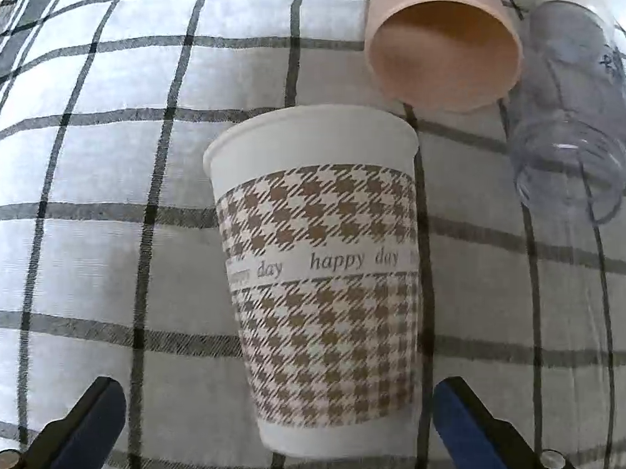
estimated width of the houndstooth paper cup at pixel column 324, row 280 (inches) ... 2
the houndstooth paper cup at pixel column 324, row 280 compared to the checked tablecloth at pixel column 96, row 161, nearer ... houndstooth paper cup
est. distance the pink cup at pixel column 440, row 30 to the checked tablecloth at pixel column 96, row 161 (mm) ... 190
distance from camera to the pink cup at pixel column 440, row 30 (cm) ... 16
